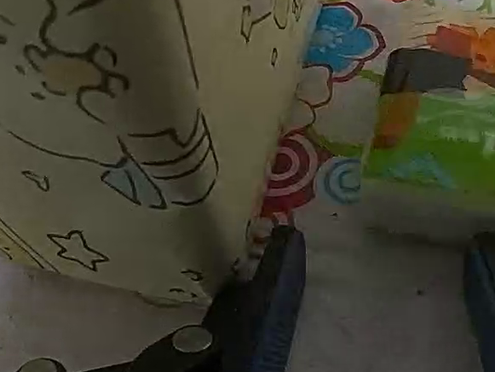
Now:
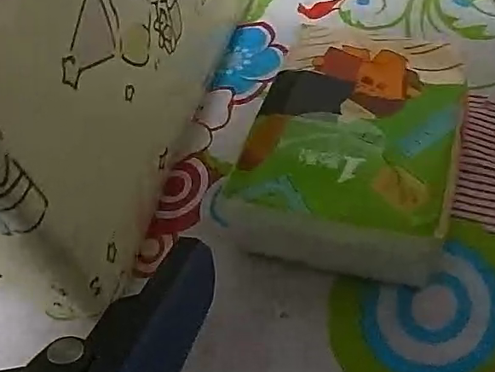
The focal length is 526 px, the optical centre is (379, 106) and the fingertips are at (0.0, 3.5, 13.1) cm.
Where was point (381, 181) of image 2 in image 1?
out of view
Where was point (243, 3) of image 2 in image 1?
out of view
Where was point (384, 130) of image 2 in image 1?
out of view
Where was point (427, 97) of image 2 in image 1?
out of view
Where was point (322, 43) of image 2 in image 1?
[430, 21]
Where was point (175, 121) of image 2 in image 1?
[287, 94]
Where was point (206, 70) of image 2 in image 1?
[303, 45]
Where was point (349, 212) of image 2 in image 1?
out of view
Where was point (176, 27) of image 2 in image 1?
out of view
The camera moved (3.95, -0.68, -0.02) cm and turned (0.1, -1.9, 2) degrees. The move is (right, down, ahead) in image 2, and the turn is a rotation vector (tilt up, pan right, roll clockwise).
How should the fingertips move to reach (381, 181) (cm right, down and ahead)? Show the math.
Match in image 1: out of view, so can't triangulate
Estimated depth ≈ 12.5 cm
Right of the camera = (x - centre x) * depth / focal length = (381 - 379) * 12.5 / 526 = 0.0 cm
Down from the camera = (y - centre y) * depth / focal length = (181 - 106) * 12.5 / 526 = 1.8 cm
From the fingertips = (right, down, depth) - fingertips = (0.0, 1.8, 12.5) - (0.0, 3.5, 13.1) = (0.0, -1.7, -0.6) cm
Is that point where the fingertips would close? maybe
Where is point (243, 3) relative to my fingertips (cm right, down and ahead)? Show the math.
Match in image 1: out of view, so can't triangulate
Estimated depth ≈ 20.0 cm
Right of the camera ≈ -5.4 cm
Down from the camera ≈ -4.0 cm
From the fingertips = (right, down, depth) - fingertips = (-5.4, -4.0, 20.0) - (0.0, 3.5, 13.1) = (-5.4, -7.5, 6.9) cm
Is that point where the fingertips would close? no
